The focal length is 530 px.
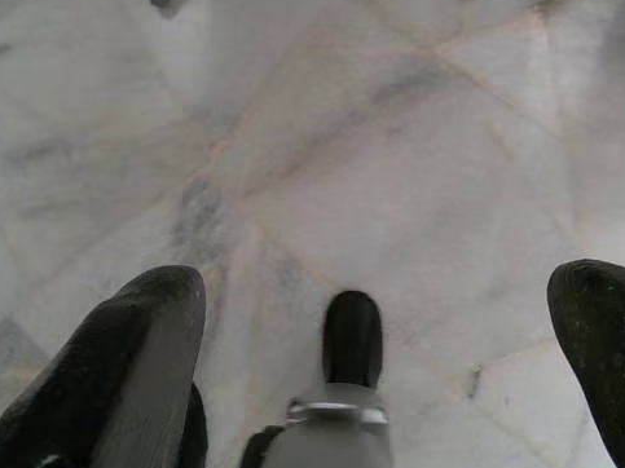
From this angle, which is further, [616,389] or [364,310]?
[364,310]

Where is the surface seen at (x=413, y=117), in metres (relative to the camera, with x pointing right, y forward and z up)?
(0.125, 0.657, 0.145)

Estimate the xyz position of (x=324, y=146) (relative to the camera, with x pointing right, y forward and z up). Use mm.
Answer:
(14, 668, 110)

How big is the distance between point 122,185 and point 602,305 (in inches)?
27.42

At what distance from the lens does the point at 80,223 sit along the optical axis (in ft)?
2.337

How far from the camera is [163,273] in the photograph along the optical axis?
0.093 metres

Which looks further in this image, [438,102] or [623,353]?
[438,102]

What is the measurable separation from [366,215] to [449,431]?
0.914ft

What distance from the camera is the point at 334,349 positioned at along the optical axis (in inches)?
24.36

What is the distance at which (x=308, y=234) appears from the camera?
26.13 inches

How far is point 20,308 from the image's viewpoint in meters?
0.720

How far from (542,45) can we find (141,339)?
27.34 inches

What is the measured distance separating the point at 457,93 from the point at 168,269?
61.9 cm

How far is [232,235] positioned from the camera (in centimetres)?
67.7

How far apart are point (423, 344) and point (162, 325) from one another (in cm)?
59.3

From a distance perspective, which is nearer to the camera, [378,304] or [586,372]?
[586,372]

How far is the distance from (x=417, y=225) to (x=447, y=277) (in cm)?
7.2

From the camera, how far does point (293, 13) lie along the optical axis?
68.6 centimetres

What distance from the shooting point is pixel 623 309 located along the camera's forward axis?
79mm

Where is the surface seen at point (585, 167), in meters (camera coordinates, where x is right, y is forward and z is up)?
(0.324, 0.626, 0.079)

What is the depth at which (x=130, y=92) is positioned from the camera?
28.16 inches
